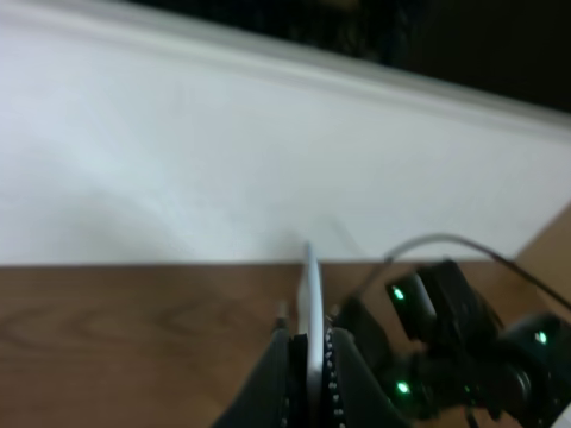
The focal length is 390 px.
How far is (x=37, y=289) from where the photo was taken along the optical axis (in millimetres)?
564

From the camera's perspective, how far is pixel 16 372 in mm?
483

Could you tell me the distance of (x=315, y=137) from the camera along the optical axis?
1.796 feet

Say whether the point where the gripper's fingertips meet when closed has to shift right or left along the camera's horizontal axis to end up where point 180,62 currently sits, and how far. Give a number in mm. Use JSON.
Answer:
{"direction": "left", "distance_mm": 120}

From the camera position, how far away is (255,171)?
1.849 ft

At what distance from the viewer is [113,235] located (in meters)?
0.586

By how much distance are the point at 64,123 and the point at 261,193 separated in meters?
0.268

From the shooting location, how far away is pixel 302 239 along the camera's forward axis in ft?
2.319

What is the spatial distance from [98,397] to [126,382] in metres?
0.035

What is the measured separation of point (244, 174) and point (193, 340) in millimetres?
257

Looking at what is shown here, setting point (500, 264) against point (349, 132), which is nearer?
point (349, 132)

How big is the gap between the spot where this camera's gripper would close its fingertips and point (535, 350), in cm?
24.5

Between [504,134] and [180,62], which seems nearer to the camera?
[180,62]

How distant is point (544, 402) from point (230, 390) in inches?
15.86

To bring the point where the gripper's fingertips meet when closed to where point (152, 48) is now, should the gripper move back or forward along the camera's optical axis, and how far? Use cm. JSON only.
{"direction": "forward", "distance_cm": 31.9}

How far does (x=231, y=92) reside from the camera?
46.7 centimetres

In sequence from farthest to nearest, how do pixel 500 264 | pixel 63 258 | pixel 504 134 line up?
pixel 500 264, pixel 504 134, pixel 63 258

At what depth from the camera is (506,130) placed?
637mm

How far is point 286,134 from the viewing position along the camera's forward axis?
0.531 meters

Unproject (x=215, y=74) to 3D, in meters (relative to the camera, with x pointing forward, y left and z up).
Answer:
(0.447, 0.079, 0.160)

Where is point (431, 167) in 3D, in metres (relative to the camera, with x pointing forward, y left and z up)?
(0.654, -0.253, 0.082)

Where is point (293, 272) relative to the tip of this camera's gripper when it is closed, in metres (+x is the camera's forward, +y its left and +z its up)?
(0.636, -0.011, -0.077)

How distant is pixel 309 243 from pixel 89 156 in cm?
38.9

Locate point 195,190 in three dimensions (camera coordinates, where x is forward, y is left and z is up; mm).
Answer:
(562, 127, 33)

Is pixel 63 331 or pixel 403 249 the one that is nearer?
pixel 63 331

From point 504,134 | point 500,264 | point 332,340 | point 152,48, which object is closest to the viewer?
point 332,340

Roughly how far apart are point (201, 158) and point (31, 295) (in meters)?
0.306
